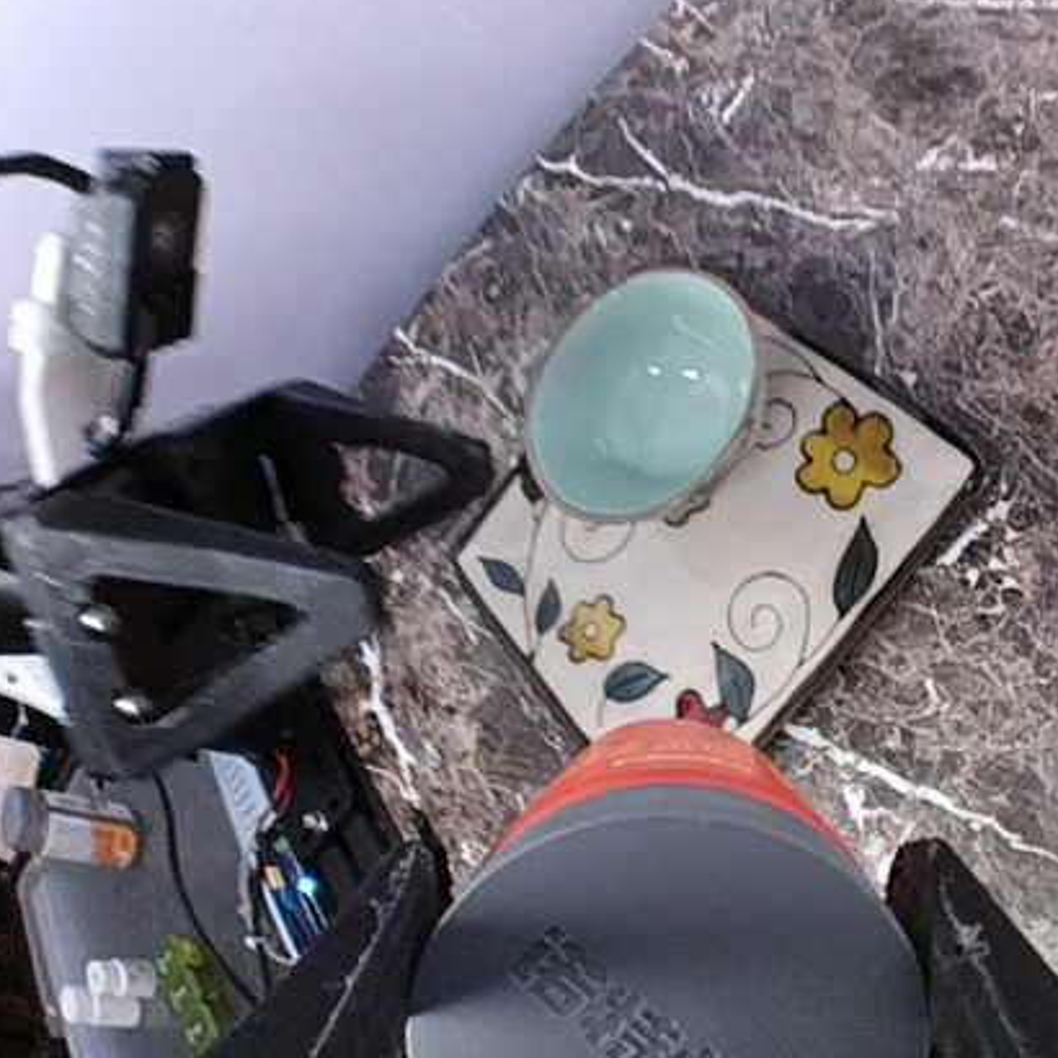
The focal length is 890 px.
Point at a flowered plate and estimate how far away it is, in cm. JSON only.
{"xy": [708, 618], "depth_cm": 39.1}
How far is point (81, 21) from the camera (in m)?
0.422
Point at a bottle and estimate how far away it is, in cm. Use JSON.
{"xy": [45, 824], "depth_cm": 50.3}
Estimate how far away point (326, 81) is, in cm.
54.0
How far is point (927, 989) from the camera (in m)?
0.075
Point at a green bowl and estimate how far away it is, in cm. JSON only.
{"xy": [646, 388], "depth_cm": 42.1}
